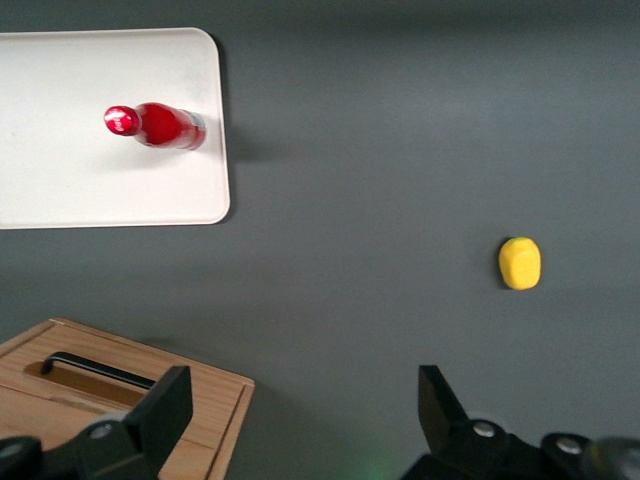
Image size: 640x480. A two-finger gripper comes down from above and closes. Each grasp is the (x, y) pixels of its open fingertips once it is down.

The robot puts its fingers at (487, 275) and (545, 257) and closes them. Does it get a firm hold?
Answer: Yes

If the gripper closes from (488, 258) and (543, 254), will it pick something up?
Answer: Yes

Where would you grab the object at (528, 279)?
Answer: [[486, 268], [545, 259]]

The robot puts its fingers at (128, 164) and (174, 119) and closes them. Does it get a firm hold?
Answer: No

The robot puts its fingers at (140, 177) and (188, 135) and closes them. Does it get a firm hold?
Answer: No

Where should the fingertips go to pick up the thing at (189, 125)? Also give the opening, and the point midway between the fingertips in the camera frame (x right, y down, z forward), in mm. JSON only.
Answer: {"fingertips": [[141, 148], [144, 99]], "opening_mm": 50, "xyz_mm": [-189, -121, 398]}

